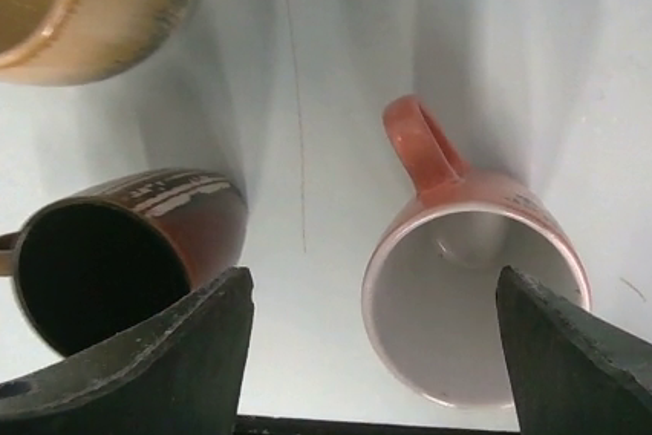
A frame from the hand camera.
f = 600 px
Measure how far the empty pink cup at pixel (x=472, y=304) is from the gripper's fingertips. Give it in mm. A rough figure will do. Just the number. 99
